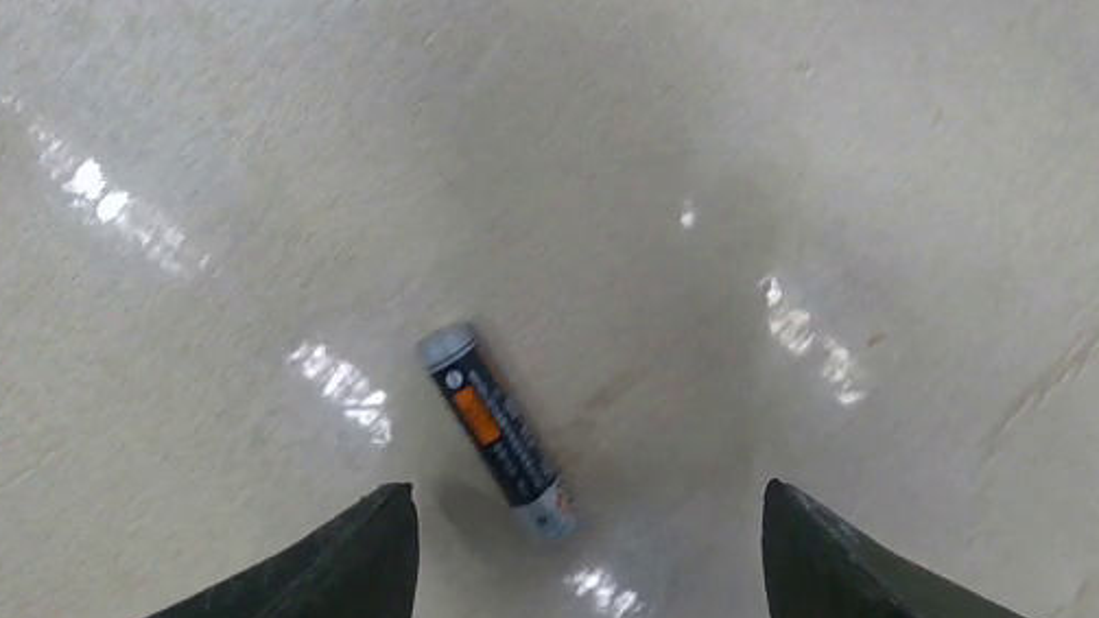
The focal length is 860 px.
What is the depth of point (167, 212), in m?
0.146
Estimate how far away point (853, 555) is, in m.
0.106
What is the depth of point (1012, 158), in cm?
14.5
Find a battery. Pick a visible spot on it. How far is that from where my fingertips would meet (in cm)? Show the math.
Where the fingertips would meet: at (588, 499), depth ≈ 14.9 cm
Battery: at (459, 370), depth ≈ 15.0 cm
Ahead = object depth - fingertip depth = 15.0 - 14.9 = 0.1 cm
Right of the fingertips ≈ -2.2 cm
Down from the fingertips ≈ -2.2 cm
Straight-line distance = √(ahead² + right² + down²) = √(0.1² + (-2.2)² + (-2.2)²) = 3.1 cm
